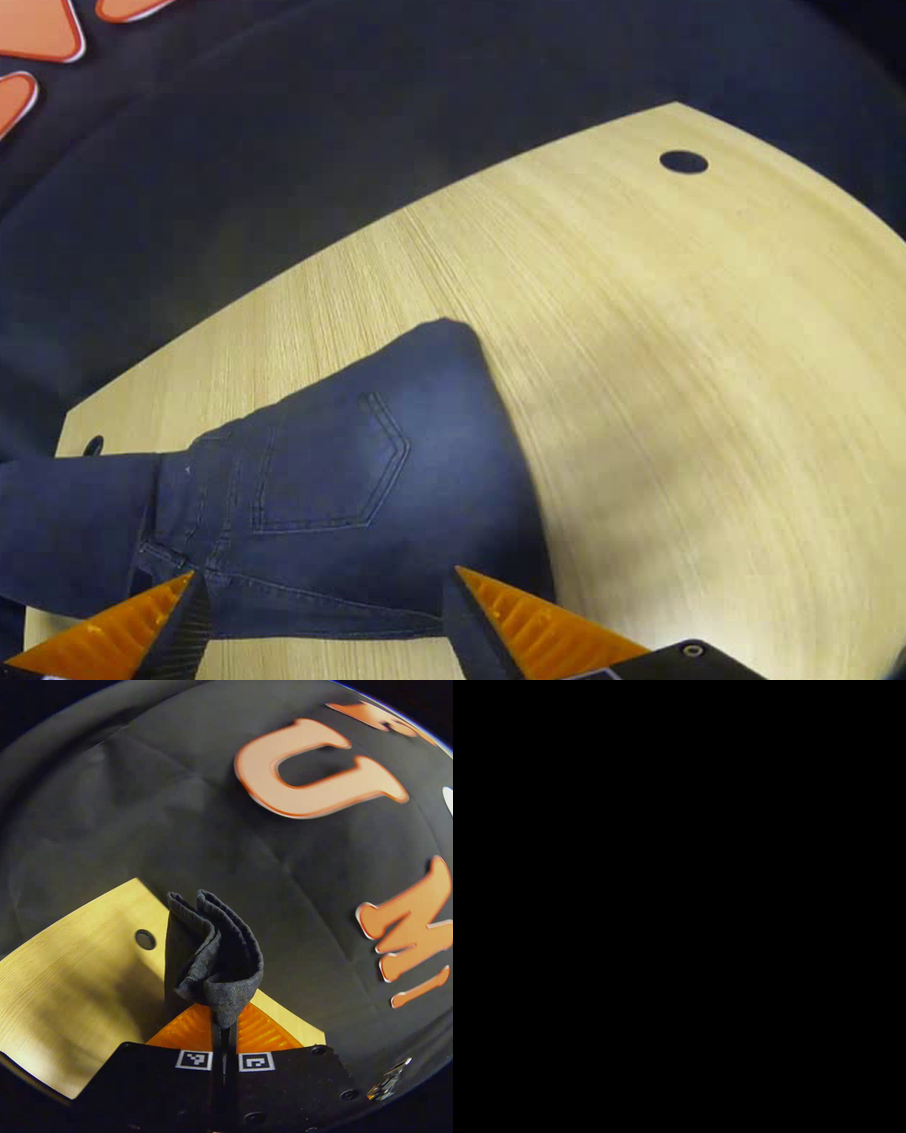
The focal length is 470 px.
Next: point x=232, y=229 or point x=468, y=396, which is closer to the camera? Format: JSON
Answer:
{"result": "point x=468, y=396"}
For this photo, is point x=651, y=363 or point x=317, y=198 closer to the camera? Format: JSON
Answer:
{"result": "point x=651, y=363"}
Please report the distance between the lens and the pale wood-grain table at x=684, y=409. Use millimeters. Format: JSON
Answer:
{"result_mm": 278}
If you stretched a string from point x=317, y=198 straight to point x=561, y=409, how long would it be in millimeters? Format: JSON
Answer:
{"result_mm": 404}
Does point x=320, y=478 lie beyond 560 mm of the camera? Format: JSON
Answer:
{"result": false}
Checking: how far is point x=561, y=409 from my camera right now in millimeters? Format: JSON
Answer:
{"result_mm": 312}
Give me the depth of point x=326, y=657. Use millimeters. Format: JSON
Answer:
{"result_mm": 232}
